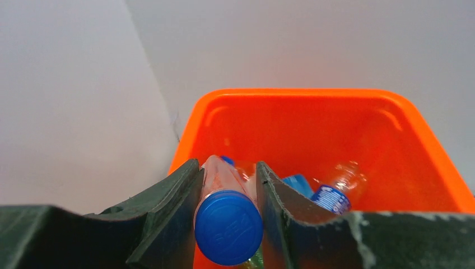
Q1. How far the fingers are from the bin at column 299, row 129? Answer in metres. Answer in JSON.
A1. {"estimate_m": 0.268}

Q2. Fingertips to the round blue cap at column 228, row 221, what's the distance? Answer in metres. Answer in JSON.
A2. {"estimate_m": 0.060}

